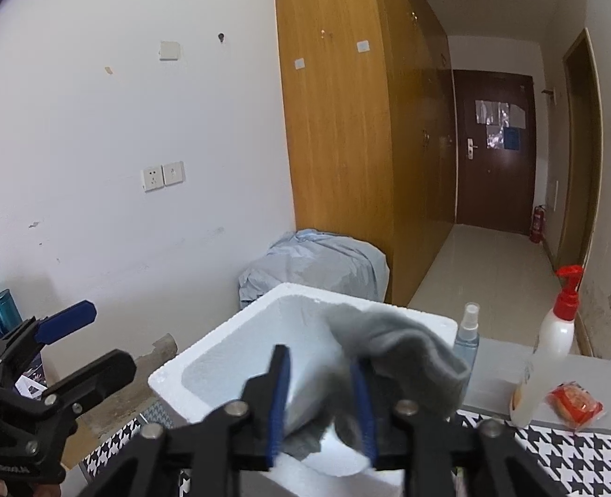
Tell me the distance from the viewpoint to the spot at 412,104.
Maybe 142cm.
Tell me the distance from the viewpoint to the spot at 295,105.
Maybe 140cm.
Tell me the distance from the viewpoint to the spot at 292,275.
Maybe 123cm.
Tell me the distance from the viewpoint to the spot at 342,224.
Maybe 150cm.
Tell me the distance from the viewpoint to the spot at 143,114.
Maybe 85cm.
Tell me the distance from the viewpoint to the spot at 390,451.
Maybe 6cm.
